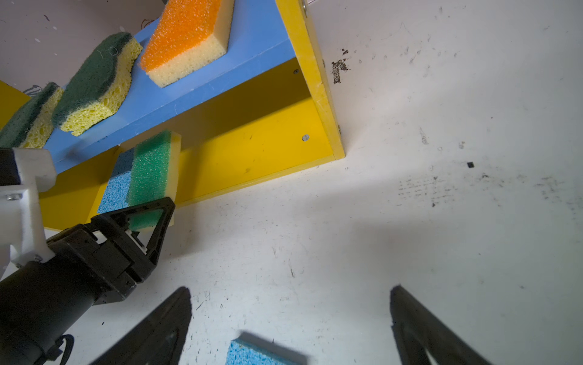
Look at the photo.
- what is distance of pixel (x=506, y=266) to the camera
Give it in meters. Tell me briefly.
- From the viewpoint of this photo, pixel (x=506, y=266) is 0.154 m away.
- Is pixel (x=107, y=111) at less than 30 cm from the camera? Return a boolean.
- true
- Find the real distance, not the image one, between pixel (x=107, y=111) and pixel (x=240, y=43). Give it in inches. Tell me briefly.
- distance from pixel (x=107, y=111) to pixel (x=240, y=43) is roughly 5.8 in
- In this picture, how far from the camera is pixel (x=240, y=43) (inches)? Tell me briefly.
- The distance from the camera to pixel (x=240, y=43) is 6.1 in.
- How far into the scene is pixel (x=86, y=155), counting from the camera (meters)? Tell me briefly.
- In this image, the depth of pixel (x=86, y=155) is roughly 0.208 m.
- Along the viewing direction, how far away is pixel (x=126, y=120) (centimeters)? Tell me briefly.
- Looking through the camera, pixel (x=126, y=120) is about 18.4 cm away.
